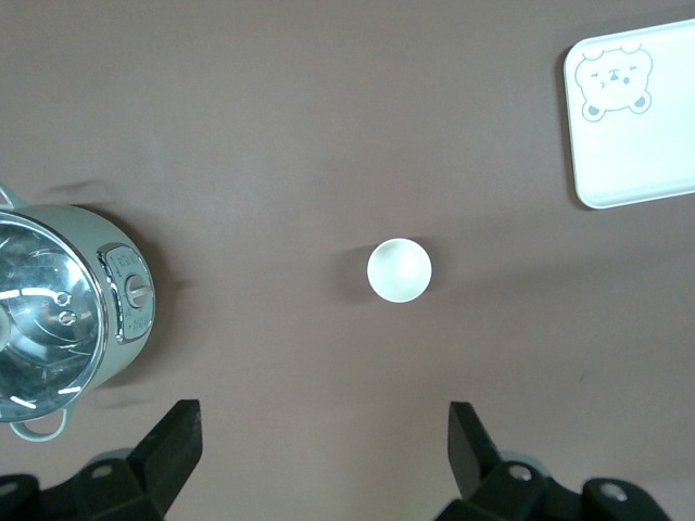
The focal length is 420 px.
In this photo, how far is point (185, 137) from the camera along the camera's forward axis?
56.5 cm

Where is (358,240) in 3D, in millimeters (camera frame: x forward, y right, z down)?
(584, 11, -34)

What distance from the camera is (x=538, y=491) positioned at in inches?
3.87

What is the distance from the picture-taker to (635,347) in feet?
1.988

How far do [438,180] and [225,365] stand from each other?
0.399 m

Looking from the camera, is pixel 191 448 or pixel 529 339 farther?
pixel 529 339

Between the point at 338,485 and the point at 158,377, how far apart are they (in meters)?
0.313

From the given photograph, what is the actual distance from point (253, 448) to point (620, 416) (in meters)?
0.548

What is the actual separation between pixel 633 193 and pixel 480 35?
0.299 m

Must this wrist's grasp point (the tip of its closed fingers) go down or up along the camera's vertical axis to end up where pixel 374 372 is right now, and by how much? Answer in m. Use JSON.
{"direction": "down", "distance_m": 0.094}

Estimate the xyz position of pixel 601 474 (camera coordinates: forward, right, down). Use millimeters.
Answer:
(632, 379, 318)

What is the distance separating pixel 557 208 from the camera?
579 millimetres

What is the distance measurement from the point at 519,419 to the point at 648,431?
0.196 meters

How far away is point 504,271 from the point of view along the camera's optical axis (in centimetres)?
59.1

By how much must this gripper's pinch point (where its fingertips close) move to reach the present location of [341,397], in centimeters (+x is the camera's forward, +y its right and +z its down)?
(45.0, -0.3, 13.2)

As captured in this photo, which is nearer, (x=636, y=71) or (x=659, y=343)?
(x=636, y=71)

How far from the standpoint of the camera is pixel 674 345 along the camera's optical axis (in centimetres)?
60.6

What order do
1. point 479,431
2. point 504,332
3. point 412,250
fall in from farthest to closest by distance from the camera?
point 504,332 > point 412,250 > point 479,431

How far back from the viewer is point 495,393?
0.614m

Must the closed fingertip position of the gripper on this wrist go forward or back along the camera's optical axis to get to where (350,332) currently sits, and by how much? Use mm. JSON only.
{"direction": "forward", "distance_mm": 437}

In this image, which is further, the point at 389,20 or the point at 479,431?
the point at 389,20

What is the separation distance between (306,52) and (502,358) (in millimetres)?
502

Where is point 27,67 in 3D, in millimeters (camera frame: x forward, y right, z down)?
(552, -427, -261)

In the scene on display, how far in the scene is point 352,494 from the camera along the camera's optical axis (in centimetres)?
63.4

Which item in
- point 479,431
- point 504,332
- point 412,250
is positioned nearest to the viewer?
point 479,431

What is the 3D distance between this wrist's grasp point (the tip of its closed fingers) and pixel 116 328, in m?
0.420

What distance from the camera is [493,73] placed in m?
0.555
